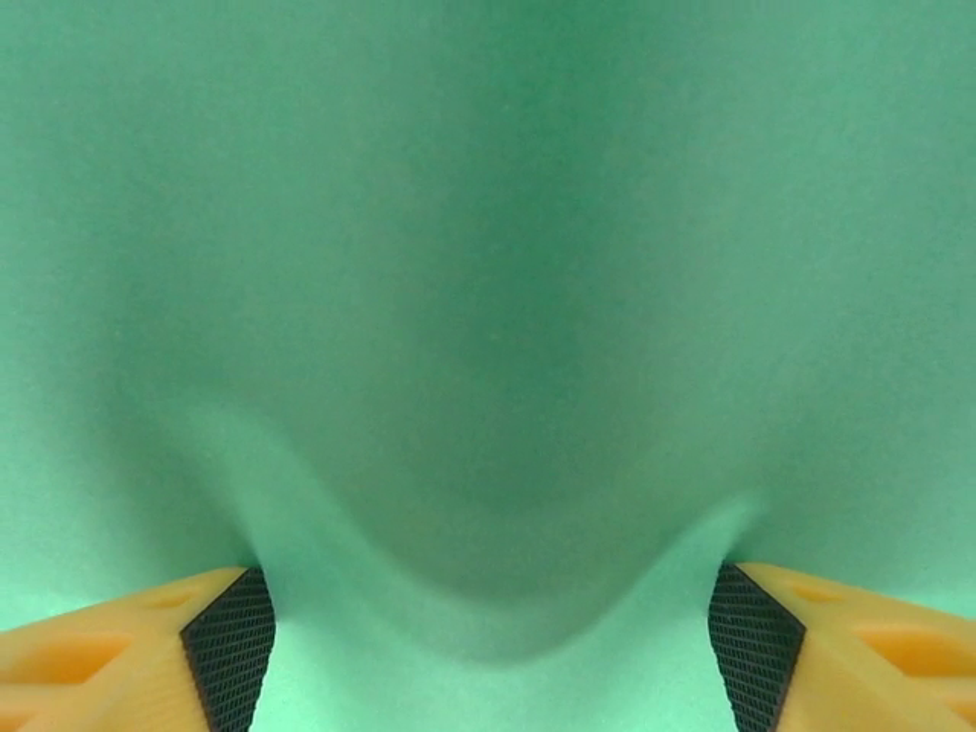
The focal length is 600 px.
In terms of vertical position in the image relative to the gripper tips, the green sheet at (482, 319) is further up.
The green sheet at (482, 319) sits 5 cm from the gripper's fingertips.
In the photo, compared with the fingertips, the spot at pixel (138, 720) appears lower.
